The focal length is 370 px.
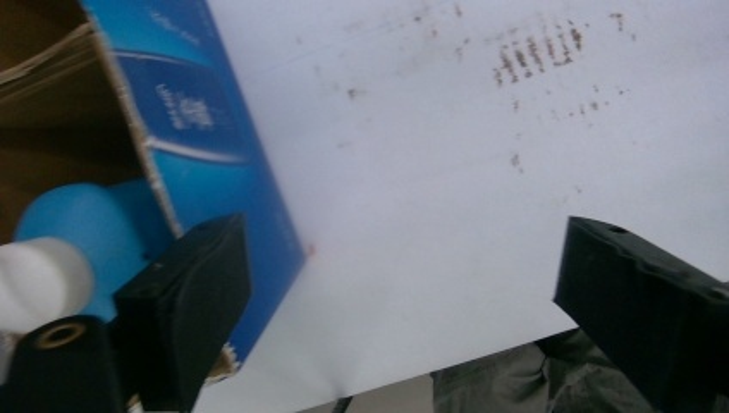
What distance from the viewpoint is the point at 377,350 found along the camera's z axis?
34.1 centimetres

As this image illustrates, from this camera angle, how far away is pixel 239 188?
0.233 m

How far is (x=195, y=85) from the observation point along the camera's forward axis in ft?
0.699

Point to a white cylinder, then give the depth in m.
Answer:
(35, 281), 0.129 m

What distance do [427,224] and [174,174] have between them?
8.29 inches

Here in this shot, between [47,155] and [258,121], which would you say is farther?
[258,121]

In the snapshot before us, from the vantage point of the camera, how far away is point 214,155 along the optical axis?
8.24 inches

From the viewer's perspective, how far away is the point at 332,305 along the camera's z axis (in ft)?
1.096

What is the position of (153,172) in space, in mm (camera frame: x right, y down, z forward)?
(-84, -14, 149)

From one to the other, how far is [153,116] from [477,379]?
0.445 metres

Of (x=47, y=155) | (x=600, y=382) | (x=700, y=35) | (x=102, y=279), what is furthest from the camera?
(x=600, y=382)

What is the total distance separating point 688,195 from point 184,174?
15.00 inches

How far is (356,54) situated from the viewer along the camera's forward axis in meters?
0.295

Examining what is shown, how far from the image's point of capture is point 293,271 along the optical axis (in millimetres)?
287

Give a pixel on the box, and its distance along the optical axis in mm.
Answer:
(207,129), 211 mm

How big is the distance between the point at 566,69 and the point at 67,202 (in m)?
0.335

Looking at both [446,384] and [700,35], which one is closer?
[700,35]

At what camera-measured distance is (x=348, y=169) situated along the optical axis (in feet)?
1.023

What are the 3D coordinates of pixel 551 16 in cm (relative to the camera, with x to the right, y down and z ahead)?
(14.5, -14.8, 28.8)
